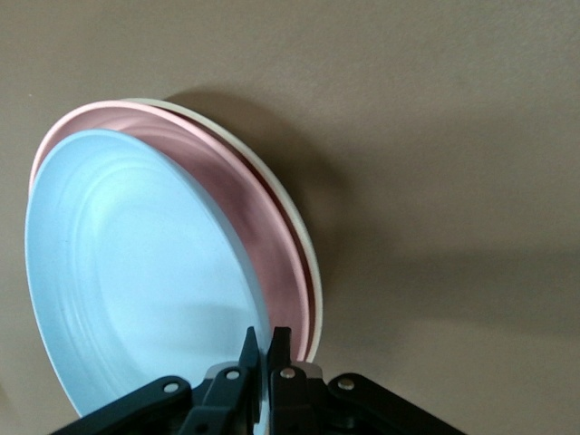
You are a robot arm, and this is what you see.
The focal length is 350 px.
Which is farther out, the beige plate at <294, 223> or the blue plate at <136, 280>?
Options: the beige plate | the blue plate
the blue plate
